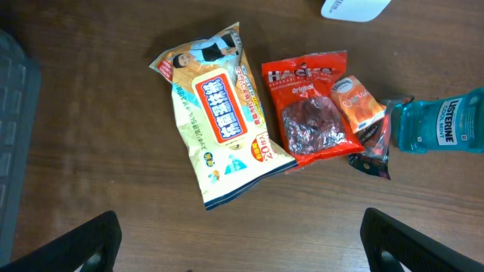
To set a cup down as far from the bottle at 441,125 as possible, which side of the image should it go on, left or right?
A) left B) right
A
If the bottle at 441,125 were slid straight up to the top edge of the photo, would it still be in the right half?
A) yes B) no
A
